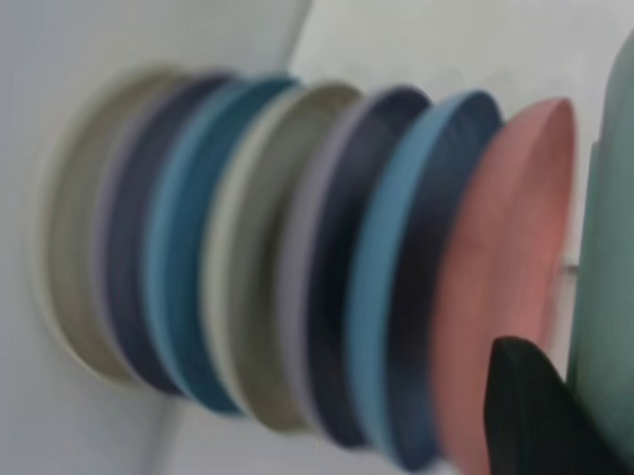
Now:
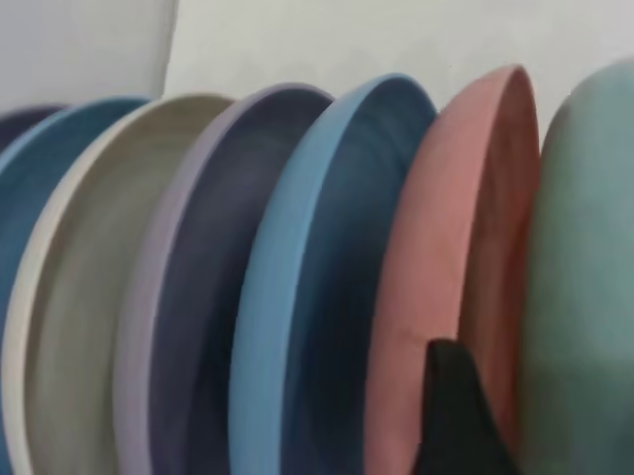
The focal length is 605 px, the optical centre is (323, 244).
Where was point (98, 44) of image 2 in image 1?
[249, 27]
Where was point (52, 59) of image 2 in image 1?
[216, 33]
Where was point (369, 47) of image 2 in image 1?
[460, 72]
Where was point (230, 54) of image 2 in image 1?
[347, 55]
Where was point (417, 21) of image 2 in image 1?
[504, 59]
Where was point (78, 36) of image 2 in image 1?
[237, 18]
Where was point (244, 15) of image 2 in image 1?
[365, 26]
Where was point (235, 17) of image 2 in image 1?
[357, 26]
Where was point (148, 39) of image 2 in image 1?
[284, 29]
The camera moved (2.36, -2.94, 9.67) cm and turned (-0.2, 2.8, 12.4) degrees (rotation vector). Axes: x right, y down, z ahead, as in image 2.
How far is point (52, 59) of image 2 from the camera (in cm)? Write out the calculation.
Match in image 1: (216, 33)
Lens distortion: small
Corrected for the turn = (216, 33) rotated by (0.2, -2.8, -12.4) degrees = (141, 60)
Shift in x = 141 - 52 = 89 px
Pixels from centre = 141 - 323 = -182 px
Depth = (focal length · move right - pixels from centre · move ahead) / shift = (605 · 2.36 - (-182) · 9.67) / 89 = (1427.8 - (-1759.94)) / 89 = 3187.74 / 89 = 35.8 cm
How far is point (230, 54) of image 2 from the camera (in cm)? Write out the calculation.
Match in image 1: (347, 55)
Lens distortion: small
Corrected for the turn = (347, 55) rotated by (0.2, -2.8, -12.4) degrees = (276, 55)
Shift in x = 276 - 230 = 46 px
Pixels from centre = 276 - 323 = -47 px
Depth = (focal length · move right - pixels from centre · move ahead) / shift = (605 · 2.36 - (-47) · 9.67) / 46 = (1427.8 - (-454.49)) / 46 = 1882.29 / 46 = 40.9 cm
